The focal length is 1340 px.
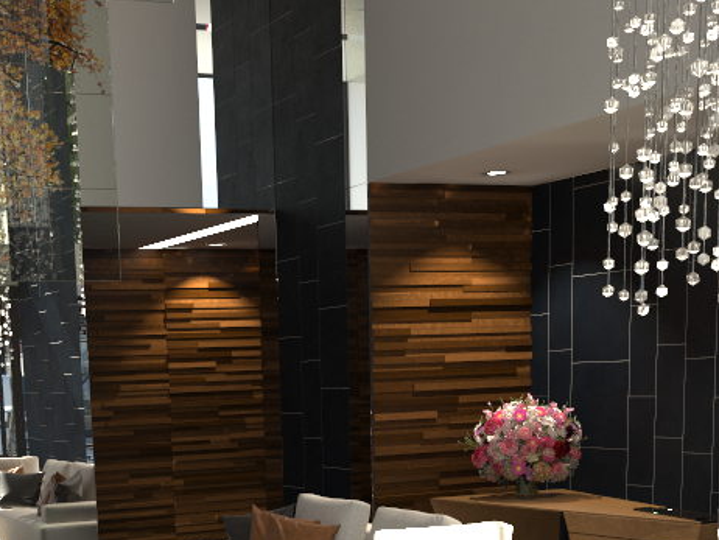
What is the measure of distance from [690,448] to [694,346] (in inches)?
24.0

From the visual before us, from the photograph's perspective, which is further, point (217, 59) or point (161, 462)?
point (161, 462)

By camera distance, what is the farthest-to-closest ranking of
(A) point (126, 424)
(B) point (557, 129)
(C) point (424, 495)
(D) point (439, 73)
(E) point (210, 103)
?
(A) point (126, 424), (E) point (210, 103), (C) point (424, 495), (D) point (439, 73), (B) point (557, 129)

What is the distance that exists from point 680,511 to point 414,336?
239cm

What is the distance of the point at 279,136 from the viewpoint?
10.4 meters

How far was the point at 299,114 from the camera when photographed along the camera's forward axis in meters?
10.2

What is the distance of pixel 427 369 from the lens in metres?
9.42

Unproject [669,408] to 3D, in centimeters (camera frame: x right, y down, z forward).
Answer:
(191, 86, 860)

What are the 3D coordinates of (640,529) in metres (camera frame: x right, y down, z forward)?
(1.57, 1.42, 7.55)

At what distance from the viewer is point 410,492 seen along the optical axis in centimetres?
930

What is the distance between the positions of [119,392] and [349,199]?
4.24 metres

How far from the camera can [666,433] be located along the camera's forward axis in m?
8.61

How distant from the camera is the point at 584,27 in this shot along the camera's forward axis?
24.4ft

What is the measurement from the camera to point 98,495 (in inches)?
496

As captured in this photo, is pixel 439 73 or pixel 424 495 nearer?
pixel 439 73

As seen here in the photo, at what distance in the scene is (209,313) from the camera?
43.7ft

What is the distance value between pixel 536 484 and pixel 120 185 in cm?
362

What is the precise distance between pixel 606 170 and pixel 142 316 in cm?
527

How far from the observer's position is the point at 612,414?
29.7ft

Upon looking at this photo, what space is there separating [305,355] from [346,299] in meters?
0.72

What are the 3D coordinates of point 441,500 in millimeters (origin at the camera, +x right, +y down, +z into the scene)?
(555, 1486, 8907)

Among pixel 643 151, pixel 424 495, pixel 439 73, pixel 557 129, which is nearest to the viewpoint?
pixel 643 151

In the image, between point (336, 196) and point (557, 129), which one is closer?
point (557, 129)
